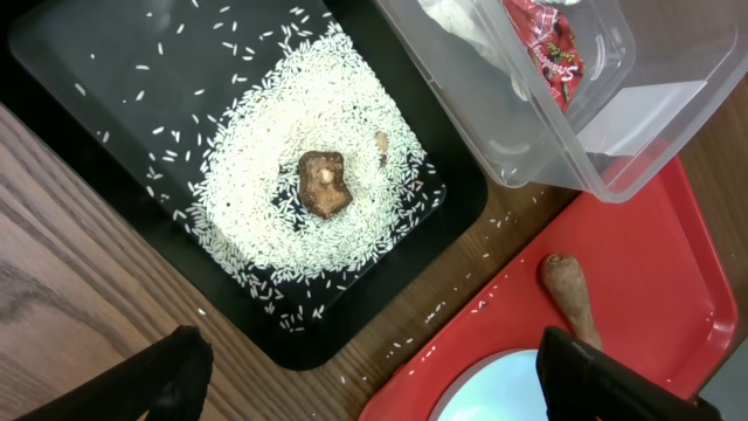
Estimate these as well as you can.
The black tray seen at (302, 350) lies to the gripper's left.
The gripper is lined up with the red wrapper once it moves 12.1 cm to the right and 7.6 cm up.
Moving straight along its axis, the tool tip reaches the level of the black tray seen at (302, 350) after 12.1 cm.
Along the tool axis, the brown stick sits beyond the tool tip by 19.4 cm.
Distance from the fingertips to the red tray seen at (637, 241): 39.8 cm.
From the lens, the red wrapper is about 27.5 cm away.
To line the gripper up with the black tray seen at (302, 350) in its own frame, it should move 4.9 cm to the left and 12.8 cm down.
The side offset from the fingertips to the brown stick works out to 16.0 cm to the right.
